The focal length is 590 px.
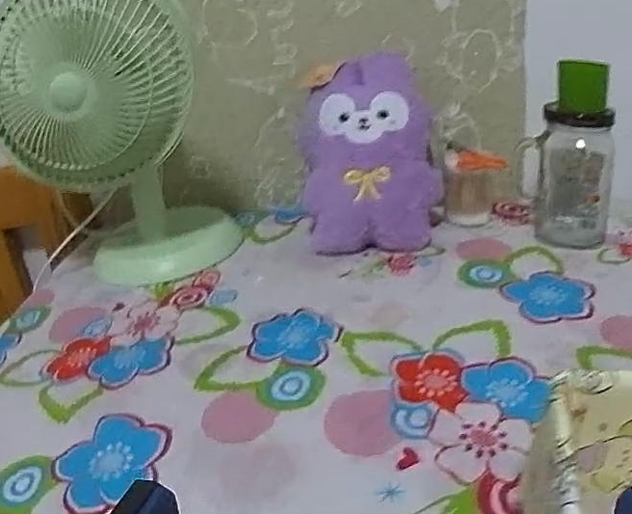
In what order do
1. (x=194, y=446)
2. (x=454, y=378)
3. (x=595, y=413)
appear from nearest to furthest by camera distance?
(x=595, y=413)
(x=194, y=446)
(x=454, y=378)

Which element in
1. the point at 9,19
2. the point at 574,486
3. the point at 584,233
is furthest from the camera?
the point at 584,233

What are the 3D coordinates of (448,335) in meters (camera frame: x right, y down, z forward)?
(0.103, 0.060, 0.451)

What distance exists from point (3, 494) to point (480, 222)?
1.759 ft

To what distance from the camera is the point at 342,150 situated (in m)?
0.592

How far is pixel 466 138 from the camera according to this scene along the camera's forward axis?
26.92 inches

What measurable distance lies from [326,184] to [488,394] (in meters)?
0.293

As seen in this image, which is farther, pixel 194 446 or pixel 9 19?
pixel 9 19

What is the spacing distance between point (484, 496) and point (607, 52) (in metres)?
0.548

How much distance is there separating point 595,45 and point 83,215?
67.8 cm

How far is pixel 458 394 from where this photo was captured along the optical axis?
0.385 metres

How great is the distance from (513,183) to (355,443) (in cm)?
45.5

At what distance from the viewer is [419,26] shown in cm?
63.6

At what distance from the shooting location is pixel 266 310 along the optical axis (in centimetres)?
51.8

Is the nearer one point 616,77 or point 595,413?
point 595,413

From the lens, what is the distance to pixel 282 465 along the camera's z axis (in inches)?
13.54

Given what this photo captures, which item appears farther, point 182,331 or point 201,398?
point 182,331

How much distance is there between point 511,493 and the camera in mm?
299

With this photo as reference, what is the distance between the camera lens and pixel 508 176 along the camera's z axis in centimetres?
69.4

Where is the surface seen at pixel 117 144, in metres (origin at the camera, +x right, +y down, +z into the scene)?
(-0.179, -0.103, 0.505)

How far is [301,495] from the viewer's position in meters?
0.321

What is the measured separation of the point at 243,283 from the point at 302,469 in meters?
0.260

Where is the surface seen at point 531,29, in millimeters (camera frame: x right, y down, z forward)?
(237, -268, 617)
